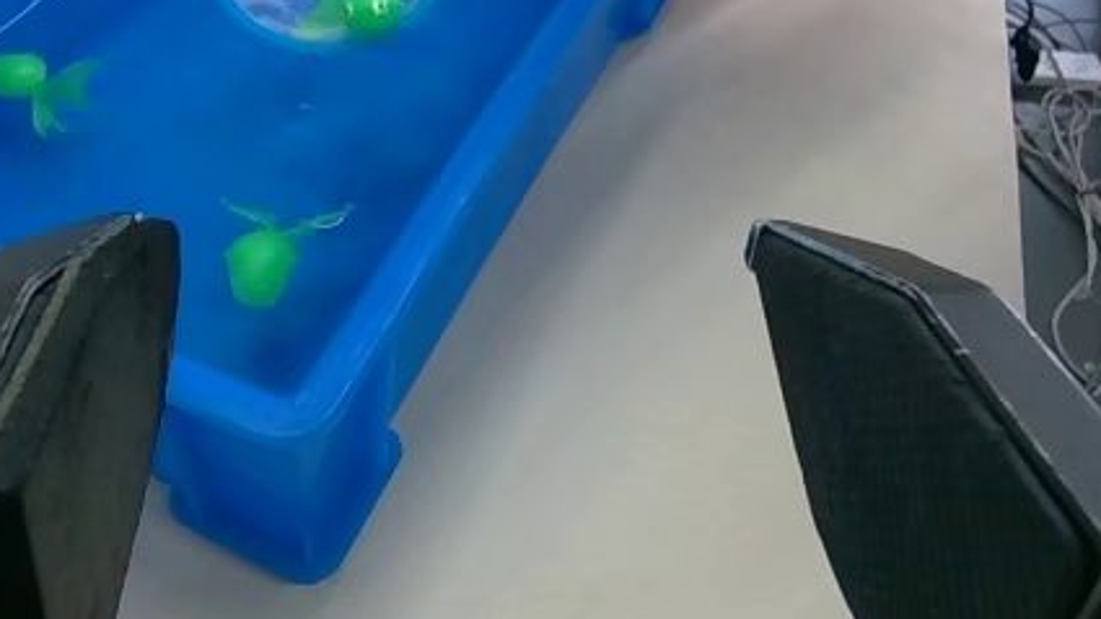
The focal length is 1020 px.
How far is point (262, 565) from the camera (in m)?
0.217
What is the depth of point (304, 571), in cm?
21.4
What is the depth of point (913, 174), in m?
0.325
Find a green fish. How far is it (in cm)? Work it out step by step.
Location: (16, 76)
Endpoints: (31, 119), (39, 57)
Span in pixels = √((39 - 31)² + (119 - 57)²) = 63 px
Real span ≈ 1.8 cm
Distance = focal length × real span / span in pixels = 1020 × 1.8 / 63 = 29.1 cm
